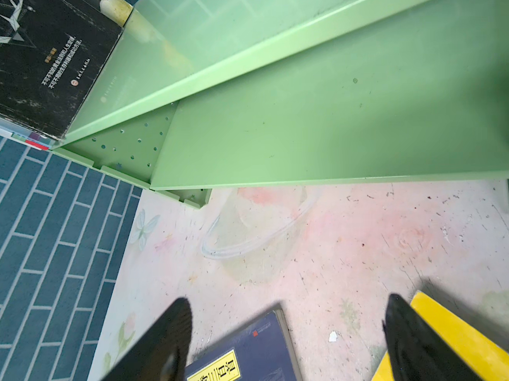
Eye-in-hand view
Which of the navy book located at (x=251, y=354) or the bright yellow cartoon-man book located at (x=469, y=339) could a straight wire from the camera reach only using the longer length?
(A) the navy book
(B) the bright yellow cartoon-man book
=> A
Which side of the bright yellow cartoon-man book located at (x=469, y=339), right or left as the camera sees it, would you poke so that it slides farther from the navy book located at (x=251, y=354)?
(A) left
(B) right
=> A
Is pulling the bright yellow cartoon-man book located at (x=469, y=339) to the right in the photo a way to move it away from the navy book located at (x=251, y=354)?
(A) no
(B) yes
=> B
Suppose a depth sensor's output is colored so far things are bright and near things are dark. Which of the navy book located at (x=251, y=354) or the bright yellow cartoon-man book located at (x=469, y=339) shows up darker?
(A) the navy book
(B) the bright yellow cartoon-man book
=> B
